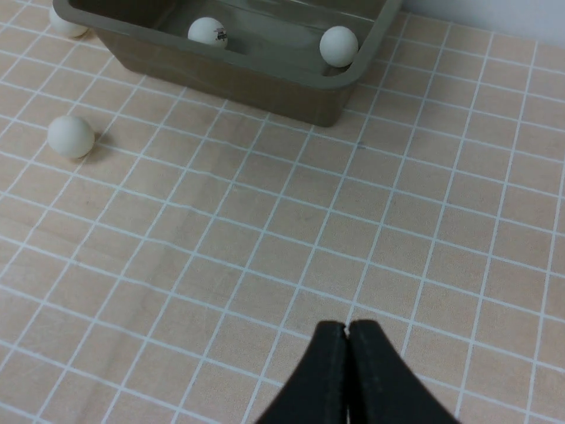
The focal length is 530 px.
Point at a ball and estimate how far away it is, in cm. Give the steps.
Location: (339, 43)
Edge pixels: (329, 64), (347, 28)
Apparent span = √((347 - 329)² + (64 - 28)²) = 40 px
True span ≈ 3.9 cm
Distance = focal length × true span / apparent span = 530 × 3.9 / 40 = 51.7 cm
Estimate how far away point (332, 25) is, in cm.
59.9
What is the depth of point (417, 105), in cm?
53.8
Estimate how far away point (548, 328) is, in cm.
41.7
